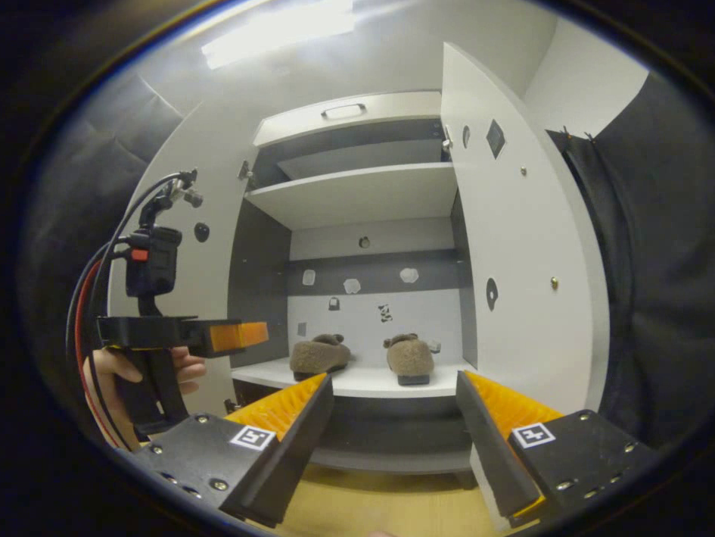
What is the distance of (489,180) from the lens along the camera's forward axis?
22.4cm

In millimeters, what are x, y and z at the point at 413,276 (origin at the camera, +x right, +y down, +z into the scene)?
(153, 23, 647)

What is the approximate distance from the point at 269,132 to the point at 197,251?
1.447ft

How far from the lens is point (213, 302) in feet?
1.35

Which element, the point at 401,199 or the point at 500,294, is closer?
the point at 500,294

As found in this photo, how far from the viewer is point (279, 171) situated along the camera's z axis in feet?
2.23

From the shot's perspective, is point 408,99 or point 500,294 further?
point 408,99

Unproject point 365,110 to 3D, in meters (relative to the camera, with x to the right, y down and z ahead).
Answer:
(0.000, -0.459, 0.496)

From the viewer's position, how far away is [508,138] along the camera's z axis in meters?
0.15

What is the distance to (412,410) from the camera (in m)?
0.52

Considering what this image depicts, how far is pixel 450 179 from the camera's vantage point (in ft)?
1.52

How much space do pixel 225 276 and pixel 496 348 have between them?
502 mm

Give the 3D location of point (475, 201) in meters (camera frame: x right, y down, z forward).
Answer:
(0.161, -0.109, 0.295)

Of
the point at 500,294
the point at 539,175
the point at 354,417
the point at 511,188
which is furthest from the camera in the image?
the point at 354,417

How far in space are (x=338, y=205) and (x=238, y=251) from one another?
28.7cm

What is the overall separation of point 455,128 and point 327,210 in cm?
41.4

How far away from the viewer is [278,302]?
0.68m

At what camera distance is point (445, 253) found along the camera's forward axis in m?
0.64

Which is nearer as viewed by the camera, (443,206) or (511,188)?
(511,188)

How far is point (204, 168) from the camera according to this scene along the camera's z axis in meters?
0.38

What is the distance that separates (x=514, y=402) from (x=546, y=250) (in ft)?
0.38

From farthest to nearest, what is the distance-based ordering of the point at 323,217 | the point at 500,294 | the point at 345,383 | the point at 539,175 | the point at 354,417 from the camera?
1. the point at 323,217
2. the point at 354,417
3. the point at 345,383
4. the point at 500,294
5. the point at 539,175

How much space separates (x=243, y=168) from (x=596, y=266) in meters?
0.66
